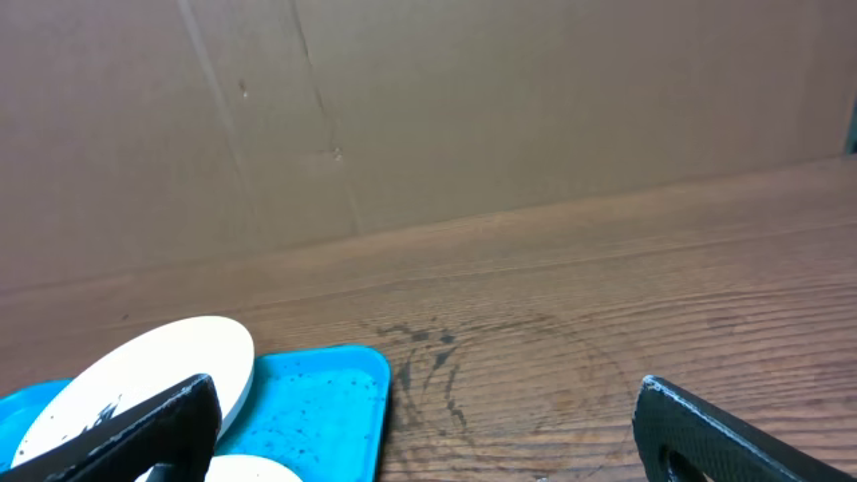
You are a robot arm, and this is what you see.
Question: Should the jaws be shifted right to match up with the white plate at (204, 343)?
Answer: no

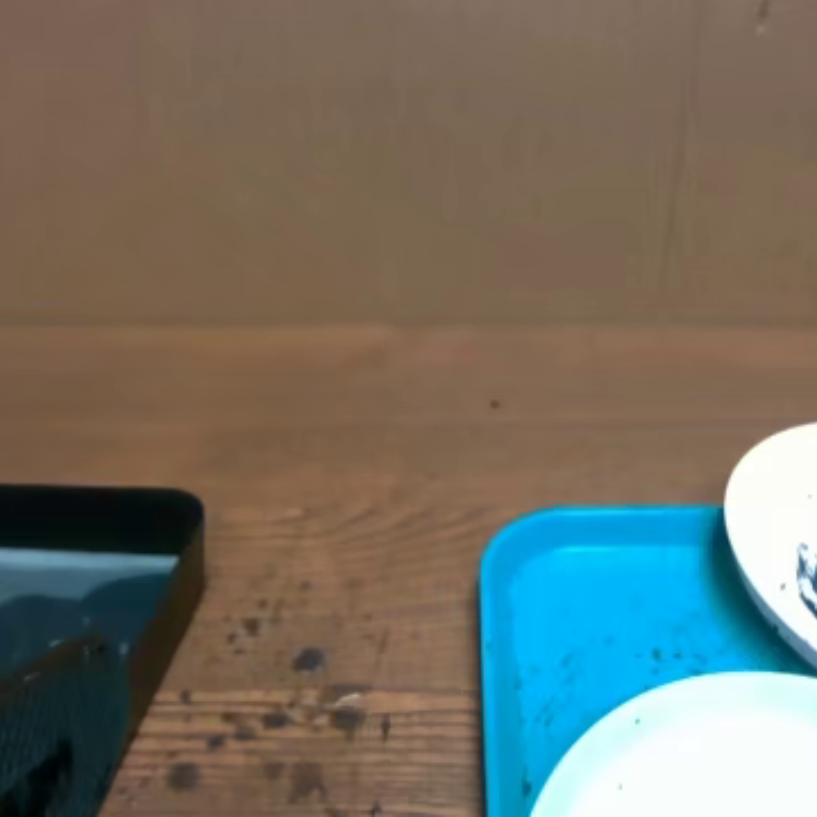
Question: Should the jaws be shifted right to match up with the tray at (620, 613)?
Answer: yes

